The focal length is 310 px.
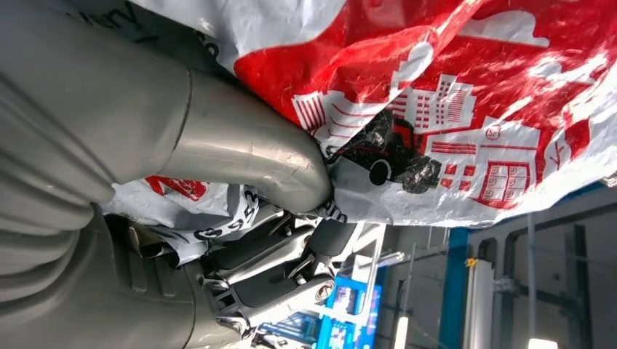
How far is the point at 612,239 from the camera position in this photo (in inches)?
47.41
